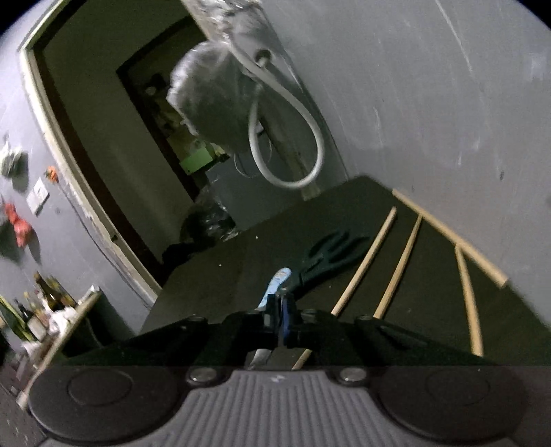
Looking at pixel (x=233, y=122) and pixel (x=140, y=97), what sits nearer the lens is pixel (x=233, y=122).
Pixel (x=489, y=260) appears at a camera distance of 0.160 m.
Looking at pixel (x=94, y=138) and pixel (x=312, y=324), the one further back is pixel (x=94, y=138).
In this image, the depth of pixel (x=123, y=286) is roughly 0.897 m.
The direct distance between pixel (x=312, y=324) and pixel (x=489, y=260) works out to 0.179 m.
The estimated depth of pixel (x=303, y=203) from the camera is 0.506 m.
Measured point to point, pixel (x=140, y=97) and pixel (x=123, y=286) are 1.611 m apart.
